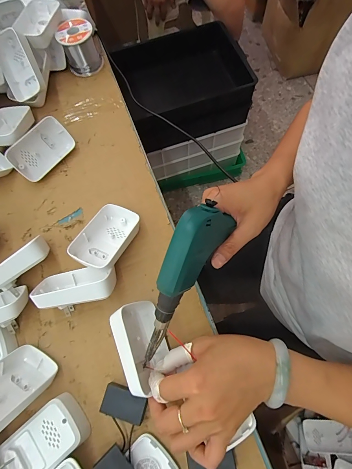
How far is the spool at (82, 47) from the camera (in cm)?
49.3
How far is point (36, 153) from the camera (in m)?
0.41
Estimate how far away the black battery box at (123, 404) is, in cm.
30.7
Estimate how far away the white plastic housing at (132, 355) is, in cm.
31.3
